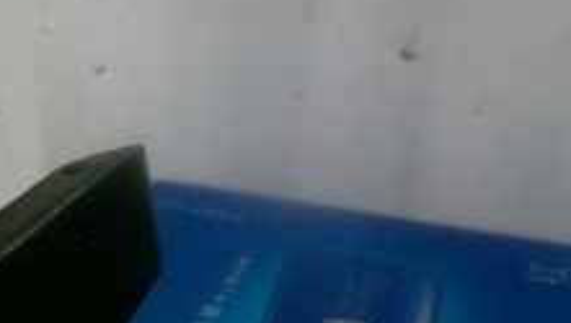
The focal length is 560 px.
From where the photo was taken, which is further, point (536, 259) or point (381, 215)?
point (381, 215)

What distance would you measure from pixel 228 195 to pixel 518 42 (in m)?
0.163

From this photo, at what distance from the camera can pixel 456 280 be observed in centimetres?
23.7

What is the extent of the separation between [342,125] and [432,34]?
0.062 metres

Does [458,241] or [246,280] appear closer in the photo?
[246,280]

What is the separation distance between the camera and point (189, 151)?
0.995 ft

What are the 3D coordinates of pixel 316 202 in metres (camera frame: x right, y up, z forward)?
(0.017, -0.022, 0.295)

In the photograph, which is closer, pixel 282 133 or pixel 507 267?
pixel 507 267

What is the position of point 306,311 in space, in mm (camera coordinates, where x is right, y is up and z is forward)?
(9, -57, 216)

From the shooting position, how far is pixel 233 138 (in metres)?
0.293

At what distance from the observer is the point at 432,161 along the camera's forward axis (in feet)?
0.881

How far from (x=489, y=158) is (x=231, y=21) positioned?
0.459 ft

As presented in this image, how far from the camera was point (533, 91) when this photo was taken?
24.2cm

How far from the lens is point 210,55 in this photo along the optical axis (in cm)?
27.9

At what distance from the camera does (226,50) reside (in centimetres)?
27.6

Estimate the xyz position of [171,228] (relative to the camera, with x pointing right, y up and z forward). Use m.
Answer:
(-0.051, -0.031, 0.271)

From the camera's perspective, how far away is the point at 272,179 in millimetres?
297

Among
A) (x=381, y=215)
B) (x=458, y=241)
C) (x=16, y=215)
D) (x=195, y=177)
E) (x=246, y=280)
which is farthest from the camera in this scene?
(x=195, y=177)

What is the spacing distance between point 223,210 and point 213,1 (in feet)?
0.331

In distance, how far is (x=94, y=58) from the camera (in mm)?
297

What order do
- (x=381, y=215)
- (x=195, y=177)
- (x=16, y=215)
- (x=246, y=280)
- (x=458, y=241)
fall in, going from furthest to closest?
(x=195, y=177)
(x=381, y=215)
(x=458, y=241)
(x=246, y=280)
(x=16, y=215)

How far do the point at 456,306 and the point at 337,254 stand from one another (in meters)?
0.058

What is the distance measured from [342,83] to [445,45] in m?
0.052
